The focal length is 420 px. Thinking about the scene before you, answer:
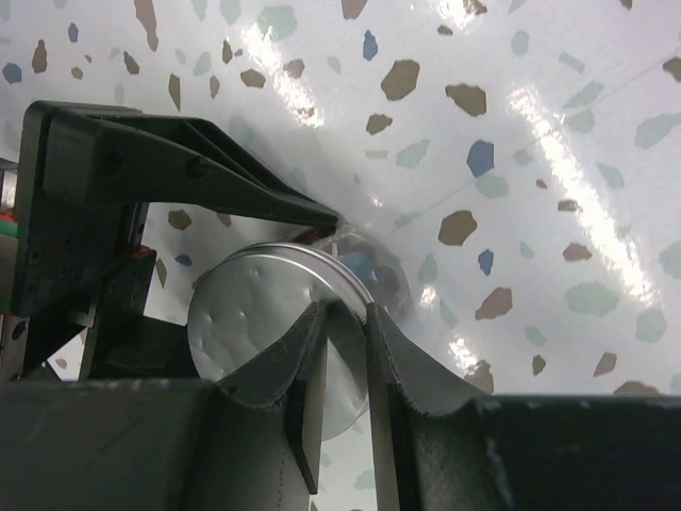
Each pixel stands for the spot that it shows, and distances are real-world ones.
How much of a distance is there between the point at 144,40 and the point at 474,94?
17.3cm

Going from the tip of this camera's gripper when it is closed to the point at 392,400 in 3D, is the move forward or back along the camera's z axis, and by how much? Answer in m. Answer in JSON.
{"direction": "back", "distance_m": 0.081}

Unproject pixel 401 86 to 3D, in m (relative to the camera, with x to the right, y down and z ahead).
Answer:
(0.023, -0.078, 0.185)

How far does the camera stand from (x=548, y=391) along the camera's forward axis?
20.0 cm

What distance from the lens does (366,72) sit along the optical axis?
188 millimetres

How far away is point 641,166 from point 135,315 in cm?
23.6

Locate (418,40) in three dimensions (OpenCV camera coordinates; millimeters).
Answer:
(30, -95, 178)

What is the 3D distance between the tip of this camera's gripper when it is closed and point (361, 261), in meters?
0.056

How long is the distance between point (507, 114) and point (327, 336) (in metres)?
0.120

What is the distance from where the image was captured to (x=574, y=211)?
6.95 inches

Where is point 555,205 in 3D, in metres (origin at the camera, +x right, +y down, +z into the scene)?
(0.089, -0.024, 0.178)

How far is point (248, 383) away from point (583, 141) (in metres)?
0.163

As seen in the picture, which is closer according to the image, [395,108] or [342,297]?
[342,297]

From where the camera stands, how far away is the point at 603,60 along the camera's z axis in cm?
16.0

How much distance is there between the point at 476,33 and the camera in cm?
17.1

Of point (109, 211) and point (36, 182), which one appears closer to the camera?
point (36, 182)

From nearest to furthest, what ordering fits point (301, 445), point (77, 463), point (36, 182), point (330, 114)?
1. point (77, 463)
2. point (301, 445)
3. point (36, 182)
4. point (330, 114)

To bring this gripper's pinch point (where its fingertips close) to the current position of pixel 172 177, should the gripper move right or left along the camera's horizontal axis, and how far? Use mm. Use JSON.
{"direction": "left", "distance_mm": 55}

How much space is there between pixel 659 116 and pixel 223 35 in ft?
0.639

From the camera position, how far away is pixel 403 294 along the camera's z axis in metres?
0.209

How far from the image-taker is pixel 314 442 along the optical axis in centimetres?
10.0

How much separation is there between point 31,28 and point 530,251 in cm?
30.0

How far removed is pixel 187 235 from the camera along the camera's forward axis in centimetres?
24.3

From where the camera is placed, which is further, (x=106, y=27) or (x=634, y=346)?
(x=106, y=27)

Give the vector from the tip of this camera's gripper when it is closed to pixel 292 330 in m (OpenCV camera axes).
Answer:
(-0.014, 0.001, -0.036)

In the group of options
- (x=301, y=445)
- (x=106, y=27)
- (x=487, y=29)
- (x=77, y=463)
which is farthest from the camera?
(x=106, y=27)

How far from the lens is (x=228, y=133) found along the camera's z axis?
0.713 feet
